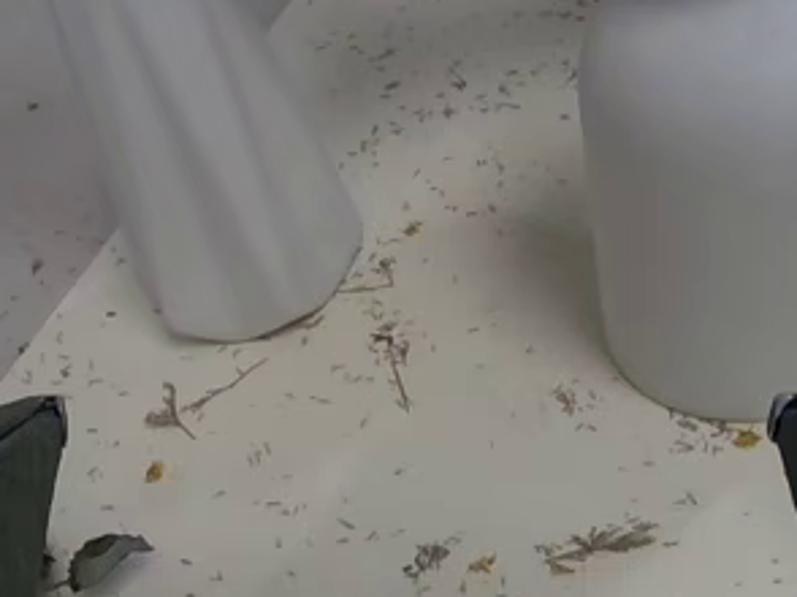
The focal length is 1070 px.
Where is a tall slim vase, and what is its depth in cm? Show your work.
Location: (239, 215)
Opposite edges: (98, 140), (272, 53)
Apparent size = sqrt((272 - 98)**2 + (140 - 53)**2) = 195 px
Actual size ~ 5.6 cm
Depth = focal length * actual size / apparent size = 1070 * 5.6 / 195 = 30.7 cm
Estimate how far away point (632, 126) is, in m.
0.232
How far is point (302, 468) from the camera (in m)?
0.315
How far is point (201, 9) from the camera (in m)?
0.282
